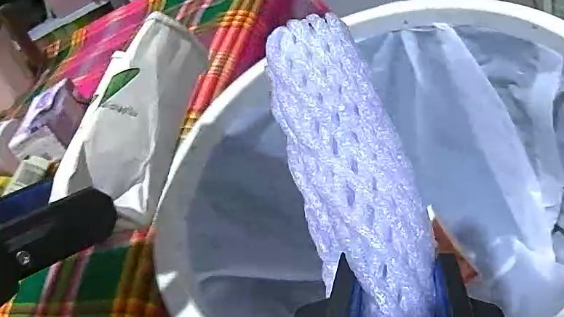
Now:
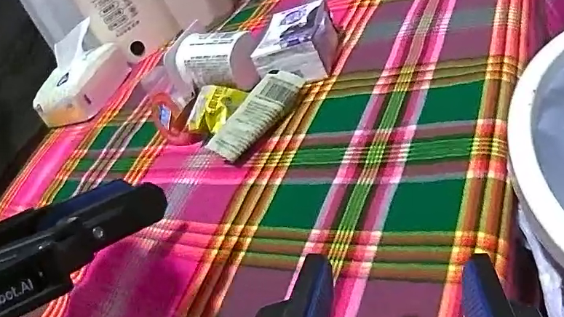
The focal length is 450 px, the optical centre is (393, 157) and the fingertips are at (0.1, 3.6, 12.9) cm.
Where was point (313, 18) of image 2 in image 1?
[56, 100]
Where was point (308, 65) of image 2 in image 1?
[50, 147]
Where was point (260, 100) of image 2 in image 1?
[16, 187]
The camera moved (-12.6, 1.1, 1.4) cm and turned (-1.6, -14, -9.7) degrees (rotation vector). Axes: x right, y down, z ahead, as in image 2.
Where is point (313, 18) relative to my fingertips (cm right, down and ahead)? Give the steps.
In image 1: (56, 100)
Lens distortion: too large to triangulate
Depth by eye ~ 33.3 cm
Right of the camera ~ -6.2 cm
Down from the camera ~ -10.8 cm
From the fingertips = (right, down, depth) - fingertips = (-6.2, -10.8, 33.3) - (0.1, 3.6, 12.9) = (-6.3, -14.4, 20.4) cm
Between the fingers? no
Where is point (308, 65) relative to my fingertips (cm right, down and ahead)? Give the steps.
In image 1: (50, 147)
Lens distortion: too large to triangulate
Depth by eye ~ 32.0 cm
Right of the camera ~ -6.2 cm
Down from the camera ~ -6.7 cm
From the fingertips = (right, down, depth) - fingertips = (-6.2, -6.7, 32.0) - (0.1, 3.6, 12.9) = (-6.3, -10.3, 19.1) cm
Between the fingers? no
